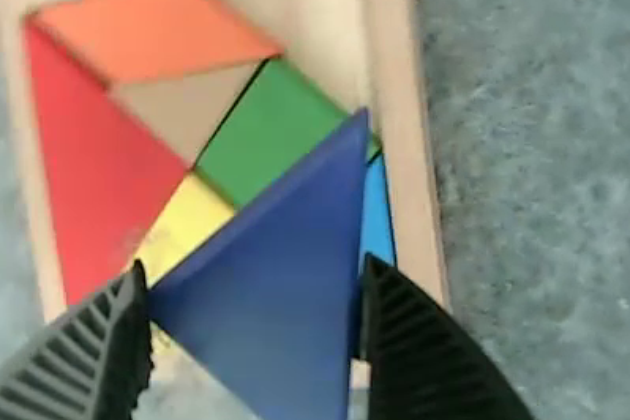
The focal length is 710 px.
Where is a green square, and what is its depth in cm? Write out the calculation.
Pixel: (273, 130)
Edge pixels: (217, 191), (311, 84)
Apparent span = √((311 - 217)² + (191 - 84)²) = 142 px
True span ≈ 3.8 cm
Depth = focal length · true span / apparent span = 710 · 3.8 / 142 = 19.0 cm
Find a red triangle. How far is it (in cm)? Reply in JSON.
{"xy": [93, 196], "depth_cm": 20.7}
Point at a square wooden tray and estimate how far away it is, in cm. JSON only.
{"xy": [419, 101], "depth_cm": 16.8}
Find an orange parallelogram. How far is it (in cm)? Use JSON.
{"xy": [157, 29], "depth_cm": 18.9}
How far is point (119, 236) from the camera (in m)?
0.21
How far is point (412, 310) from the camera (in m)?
0.11
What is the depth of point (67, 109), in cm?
20.5
